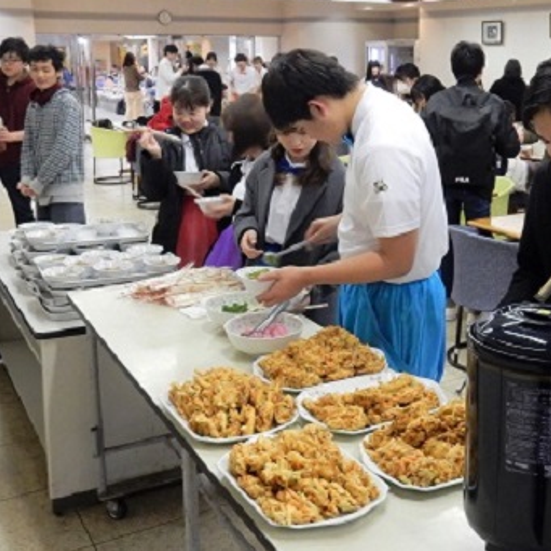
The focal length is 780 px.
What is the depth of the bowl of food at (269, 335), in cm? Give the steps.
Edges: (223, 331), (303, 329)
Physical size ≈ 21.0 cm
Size in pixels = √((303 - 223)² + (331 - 329)²) = 80 px
Depth = focal length × physical size / size in pixels = 780 × 21.0 / 80 = 204.8 cm
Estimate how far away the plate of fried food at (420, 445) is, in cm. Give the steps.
Edges: (361, 445), (465, 445)
Physical size ≈ 19.3 cm
Size in pixels = 465 - 361 = 104 px
Depth = focal length × physical size / size in pixels = 780 × 19.3 / 104 = 144.8 cm
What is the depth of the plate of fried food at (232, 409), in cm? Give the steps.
Edges: (184, 423), (285, 392)
Physical size ≈ 22.3 cm
Size in pixels = √((285 - 184)² + (423 - 392)²) = 106 px
Depth = focal length × physical size / size in pixels = 780 × 22.3 / 106 = 164.1 cm
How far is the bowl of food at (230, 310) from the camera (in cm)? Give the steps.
Edges: (206, 316), (255, 298)
Physical size ≈ 15.5 cm
Size in pixels = √((255 - 206)² + (316 - 298)²) = 52 px
Depth = focal length × physical size / size in pixels = 780 × 15.5 / 52 = 232.5 cm
